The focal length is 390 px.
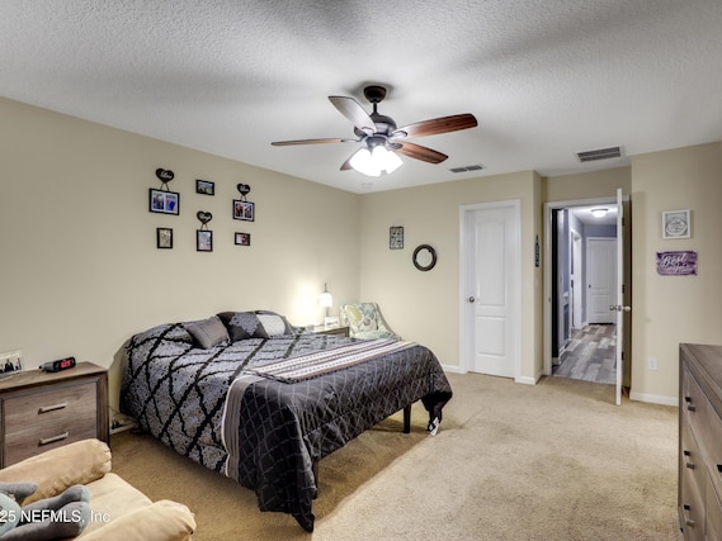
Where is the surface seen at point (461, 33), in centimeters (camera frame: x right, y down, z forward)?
(51, -119, 197)

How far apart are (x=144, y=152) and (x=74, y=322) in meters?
1.54

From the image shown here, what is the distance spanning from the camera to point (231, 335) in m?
3.78

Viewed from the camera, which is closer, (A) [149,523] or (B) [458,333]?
(A) [149,523]

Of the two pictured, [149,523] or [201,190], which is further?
[201,190]

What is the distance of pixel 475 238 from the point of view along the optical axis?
514 centimetres

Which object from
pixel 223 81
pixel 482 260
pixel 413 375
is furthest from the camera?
pixel 482 260

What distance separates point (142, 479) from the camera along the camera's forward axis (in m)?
2.62

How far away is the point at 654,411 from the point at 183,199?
4915 mm

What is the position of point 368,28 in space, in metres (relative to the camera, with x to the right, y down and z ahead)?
(0.04, -1.19, 1.94)

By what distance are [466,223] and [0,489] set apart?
188 inches

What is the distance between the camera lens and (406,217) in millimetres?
5553

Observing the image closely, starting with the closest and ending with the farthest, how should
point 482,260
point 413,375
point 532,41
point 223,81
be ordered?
point 532,41 < point 223,81 < point 413,375 < point 482,260

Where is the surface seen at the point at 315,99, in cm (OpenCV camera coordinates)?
(-31, -119, 275)

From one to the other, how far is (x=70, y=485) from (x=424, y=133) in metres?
2.41

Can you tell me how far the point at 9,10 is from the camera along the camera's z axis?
6.17 feet

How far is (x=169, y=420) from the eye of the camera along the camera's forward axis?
275 centimetres

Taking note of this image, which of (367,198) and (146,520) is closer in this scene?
(146,520)

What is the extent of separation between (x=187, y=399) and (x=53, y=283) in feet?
4.80

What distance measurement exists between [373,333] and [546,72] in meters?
3.66

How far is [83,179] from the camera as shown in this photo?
3208mm

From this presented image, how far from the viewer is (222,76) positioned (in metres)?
2.46

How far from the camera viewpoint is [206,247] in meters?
4.03
